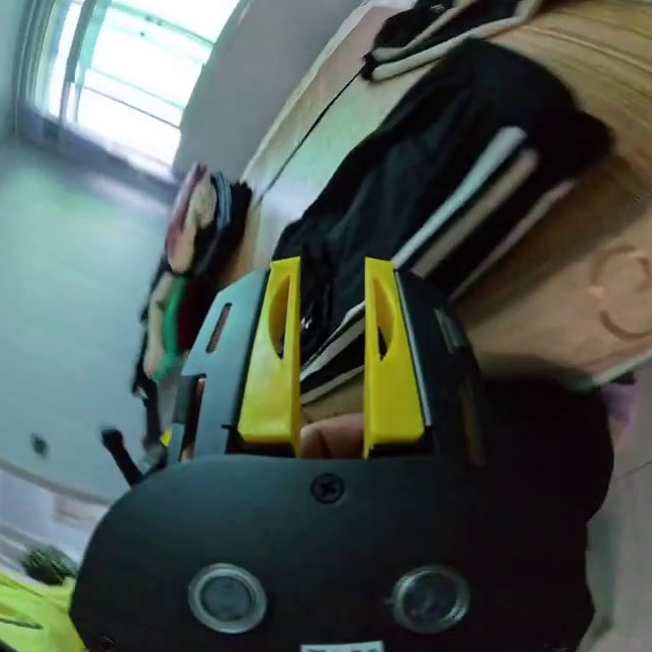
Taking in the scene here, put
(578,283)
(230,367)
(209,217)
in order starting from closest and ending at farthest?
(230,367) → (578,283) → (209,217)

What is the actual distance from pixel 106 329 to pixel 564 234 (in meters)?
2.53

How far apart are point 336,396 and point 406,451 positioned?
26.8 cm

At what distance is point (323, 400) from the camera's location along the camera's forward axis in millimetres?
346

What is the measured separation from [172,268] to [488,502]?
1284mm

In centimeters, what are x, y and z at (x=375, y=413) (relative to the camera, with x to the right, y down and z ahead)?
(1.2, 2.2, 6.9)

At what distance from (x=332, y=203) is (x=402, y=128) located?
16.2cm

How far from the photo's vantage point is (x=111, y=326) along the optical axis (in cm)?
187.7

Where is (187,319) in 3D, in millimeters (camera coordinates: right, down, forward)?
(-564, -10, 1082)

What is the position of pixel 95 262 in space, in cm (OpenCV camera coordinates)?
(-198.3, -45.2, 191.8)

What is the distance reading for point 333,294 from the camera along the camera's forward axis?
1.183ft

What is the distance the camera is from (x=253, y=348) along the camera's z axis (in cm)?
8.3

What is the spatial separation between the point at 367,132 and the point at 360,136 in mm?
19

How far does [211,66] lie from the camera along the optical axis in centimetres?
149.1

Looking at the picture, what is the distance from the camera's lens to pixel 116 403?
1.72 m

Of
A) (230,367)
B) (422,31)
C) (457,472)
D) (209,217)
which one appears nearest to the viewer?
(457,472)

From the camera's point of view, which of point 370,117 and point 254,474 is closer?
point 254,474

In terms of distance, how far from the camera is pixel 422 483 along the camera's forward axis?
0.165 feet

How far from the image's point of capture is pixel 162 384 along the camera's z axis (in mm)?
1069

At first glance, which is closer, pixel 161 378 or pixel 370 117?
pixel 370 117

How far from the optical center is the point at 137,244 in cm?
221.3

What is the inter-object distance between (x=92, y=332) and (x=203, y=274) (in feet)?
4.71

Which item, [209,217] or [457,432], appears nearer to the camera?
[457,432]
